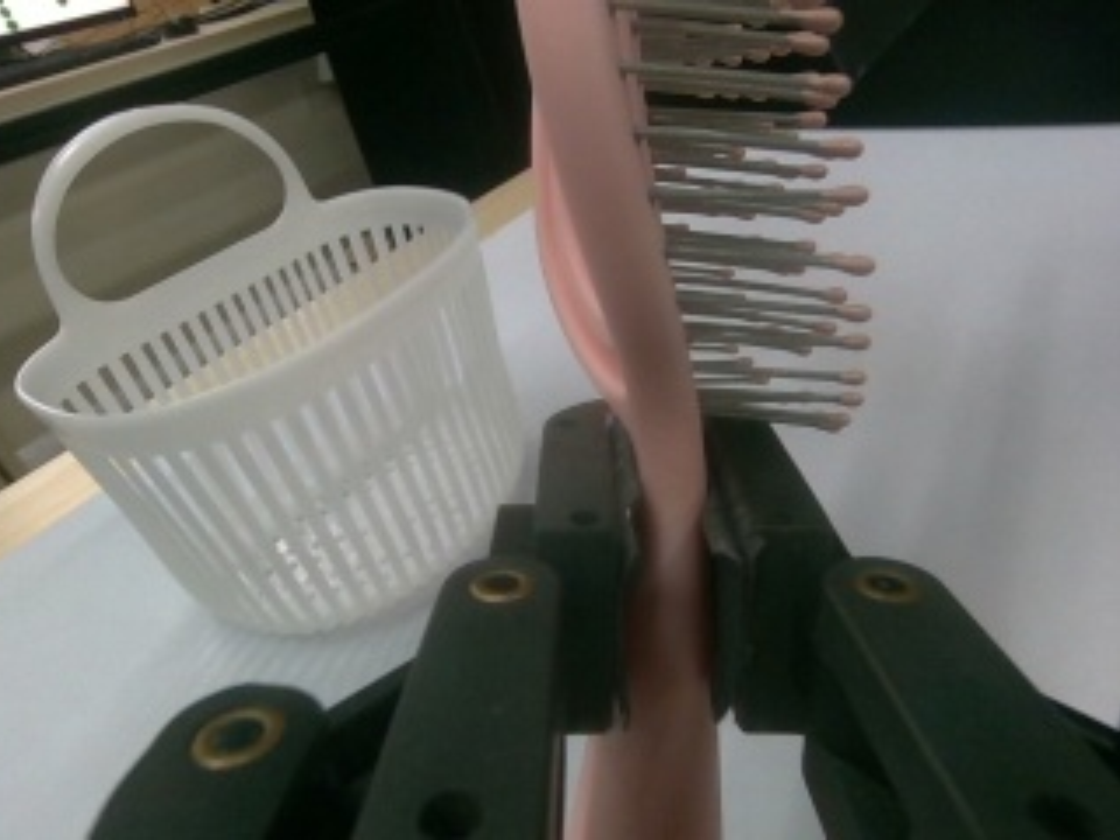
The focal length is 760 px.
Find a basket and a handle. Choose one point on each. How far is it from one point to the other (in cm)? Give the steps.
Basket: pixel (274, 400), depth ≈ 17.9 cm
Handle: pixel (78, 306), depth ≈ 21.4 cm
Offset in the image plane ≈ 7.6 cm
Depth offset = 21.4 - 17.9 = 3.5 cm
Distance = √(offset in the image plane² + depth offset²) = √(7.6² + 3.5²) = 8.4 cm
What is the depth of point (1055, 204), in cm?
37.6
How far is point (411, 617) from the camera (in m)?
0.232
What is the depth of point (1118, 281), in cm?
31.3
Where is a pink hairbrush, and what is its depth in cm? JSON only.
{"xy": [666, 337], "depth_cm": 8.1}
